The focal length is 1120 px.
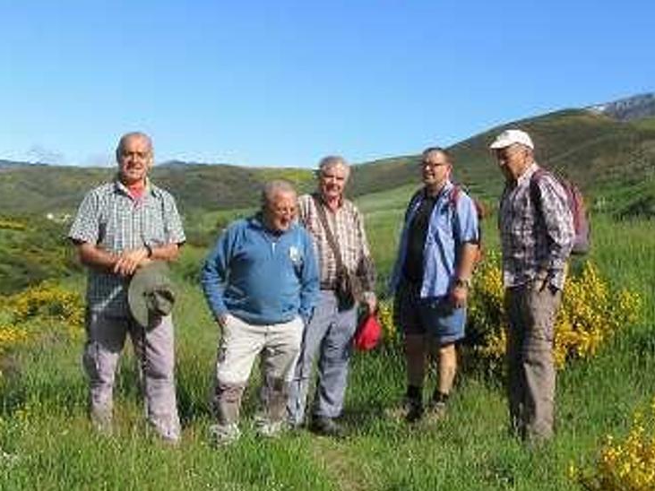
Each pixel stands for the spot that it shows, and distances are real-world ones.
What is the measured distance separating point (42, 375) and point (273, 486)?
4.46 m

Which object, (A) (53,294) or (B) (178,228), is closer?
(B) (178,228)

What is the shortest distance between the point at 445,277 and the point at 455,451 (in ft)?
4.46

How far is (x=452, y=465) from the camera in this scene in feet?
19.5

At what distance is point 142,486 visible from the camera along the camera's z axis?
4887mm

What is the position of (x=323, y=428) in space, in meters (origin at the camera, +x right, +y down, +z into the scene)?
(-0.03, 1.22, 7.47)

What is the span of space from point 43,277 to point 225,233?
44.5 metres

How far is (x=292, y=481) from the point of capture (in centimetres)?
557

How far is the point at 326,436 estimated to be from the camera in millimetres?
7329

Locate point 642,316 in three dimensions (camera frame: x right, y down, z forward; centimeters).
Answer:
(263, 59, 944)

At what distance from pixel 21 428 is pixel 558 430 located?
3.30 meters

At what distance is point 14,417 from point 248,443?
1262 mm

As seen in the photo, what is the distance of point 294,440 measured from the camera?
631 centimetres

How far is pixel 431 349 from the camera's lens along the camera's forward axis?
30.2 ft

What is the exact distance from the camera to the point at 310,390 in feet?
29.2

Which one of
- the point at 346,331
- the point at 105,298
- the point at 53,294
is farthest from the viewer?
the point at 53,294

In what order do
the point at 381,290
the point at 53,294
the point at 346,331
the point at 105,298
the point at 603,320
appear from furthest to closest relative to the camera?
the point at 53,294 → the point at 381,290 → the point at 603,320 → the point at 346,331 → the point at 105,298

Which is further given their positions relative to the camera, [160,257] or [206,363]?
[206,363]

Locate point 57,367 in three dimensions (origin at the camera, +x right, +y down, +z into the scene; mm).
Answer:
(-2448, 1110, 10062)

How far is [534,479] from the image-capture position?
5.80 meters

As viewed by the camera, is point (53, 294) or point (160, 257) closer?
point (160, 257)

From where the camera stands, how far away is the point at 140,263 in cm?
633

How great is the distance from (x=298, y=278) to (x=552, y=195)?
1.62 m
